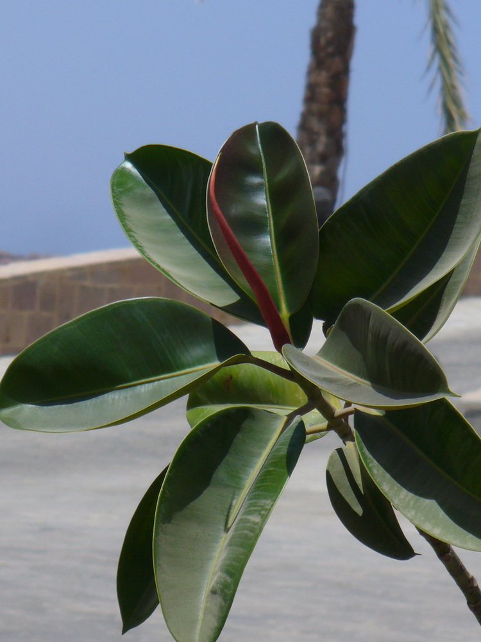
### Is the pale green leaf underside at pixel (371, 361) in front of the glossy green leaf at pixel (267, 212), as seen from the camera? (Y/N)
Y

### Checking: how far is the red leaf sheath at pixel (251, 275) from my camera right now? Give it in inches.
32.1 inches

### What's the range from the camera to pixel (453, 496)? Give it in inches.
30.4 inches

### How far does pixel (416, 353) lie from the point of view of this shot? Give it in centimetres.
71.5 centimetres

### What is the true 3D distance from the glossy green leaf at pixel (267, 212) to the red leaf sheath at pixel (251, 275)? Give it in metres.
0.082 metres

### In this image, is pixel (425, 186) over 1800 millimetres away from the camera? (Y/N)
N

